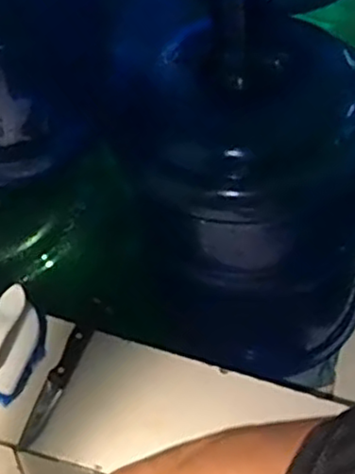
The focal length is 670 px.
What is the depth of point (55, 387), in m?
0.65
